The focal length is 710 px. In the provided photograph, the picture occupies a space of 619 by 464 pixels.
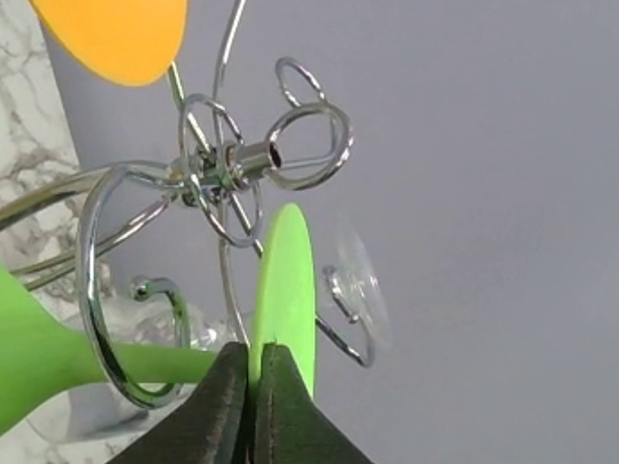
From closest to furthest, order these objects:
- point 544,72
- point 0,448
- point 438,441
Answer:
point 0,448 → point 544,72 → point 438,441

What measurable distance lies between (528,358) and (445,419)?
0.338 feet

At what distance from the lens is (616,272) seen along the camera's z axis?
64.8 cm

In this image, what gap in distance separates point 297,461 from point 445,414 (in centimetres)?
65.4

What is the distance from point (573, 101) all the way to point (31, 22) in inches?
21.63

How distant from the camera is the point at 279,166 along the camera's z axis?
252 millimetres

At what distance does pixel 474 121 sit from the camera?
676 mm

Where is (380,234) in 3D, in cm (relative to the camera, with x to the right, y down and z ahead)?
(7.1, 0.3, 70.9)

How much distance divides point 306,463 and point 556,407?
0.650 metres

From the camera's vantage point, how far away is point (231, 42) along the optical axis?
730mm

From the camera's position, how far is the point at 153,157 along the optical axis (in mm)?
765

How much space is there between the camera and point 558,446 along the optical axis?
0.673 meters

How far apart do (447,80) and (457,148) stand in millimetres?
65

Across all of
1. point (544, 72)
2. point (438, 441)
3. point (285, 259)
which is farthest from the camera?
point (438, 441)

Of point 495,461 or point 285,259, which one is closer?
point 285,259

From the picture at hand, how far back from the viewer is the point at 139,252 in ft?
2.542

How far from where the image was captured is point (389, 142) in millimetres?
700

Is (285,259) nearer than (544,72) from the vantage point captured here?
Yes

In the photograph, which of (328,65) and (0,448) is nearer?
(0,448)

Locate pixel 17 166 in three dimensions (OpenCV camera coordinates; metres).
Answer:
(-0.273, -0.061, 0.653)

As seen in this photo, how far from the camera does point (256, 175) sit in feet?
0.823

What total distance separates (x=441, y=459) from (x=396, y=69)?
391mm

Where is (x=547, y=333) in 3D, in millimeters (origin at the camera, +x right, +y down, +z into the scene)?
(226, 97, 669)
